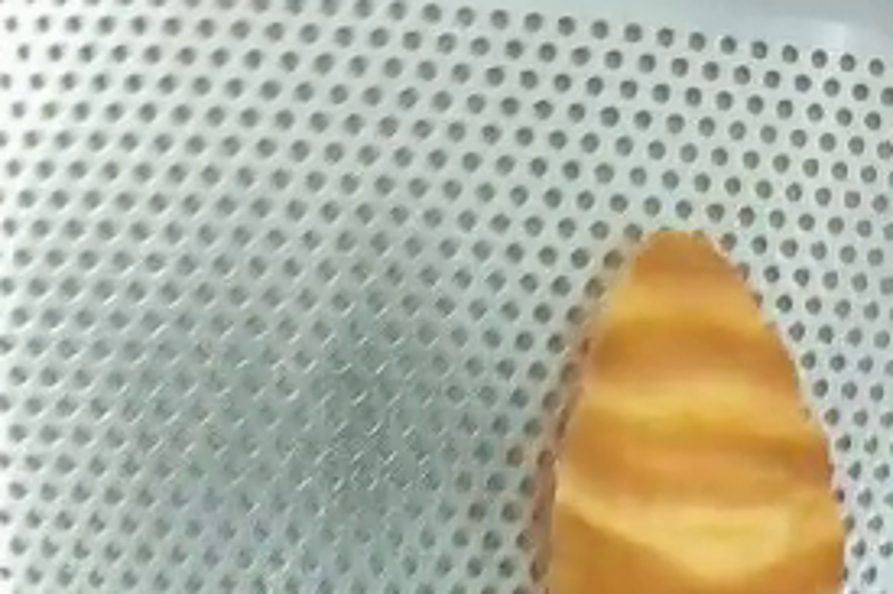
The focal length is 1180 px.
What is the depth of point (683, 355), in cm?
25.2
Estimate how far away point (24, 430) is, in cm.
27.0
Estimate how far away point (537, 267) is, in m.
0.281
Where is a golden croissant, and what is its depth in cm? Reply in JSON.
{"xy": [696, 546], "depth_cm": 24.4}
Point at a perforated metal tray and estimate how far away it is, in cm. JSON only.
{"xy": [66, 287], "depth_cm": 26.7}
